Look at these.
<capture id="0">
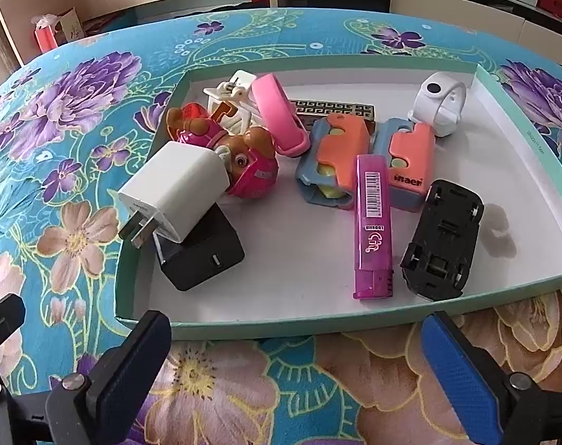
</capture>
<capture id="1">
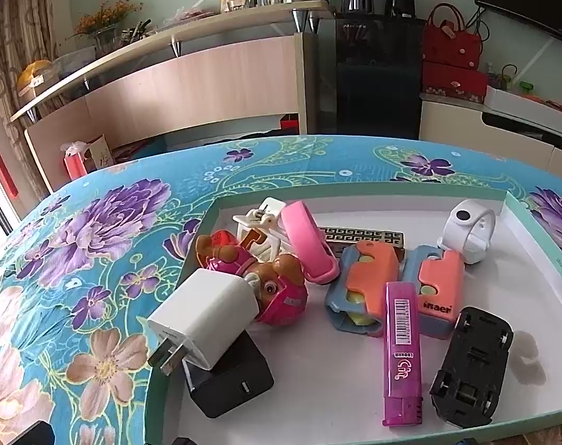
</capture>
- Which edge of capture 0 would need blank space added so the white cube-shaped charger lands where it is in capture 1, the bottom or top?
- top
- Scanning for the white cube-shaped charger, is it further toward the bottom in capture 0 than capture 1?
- no
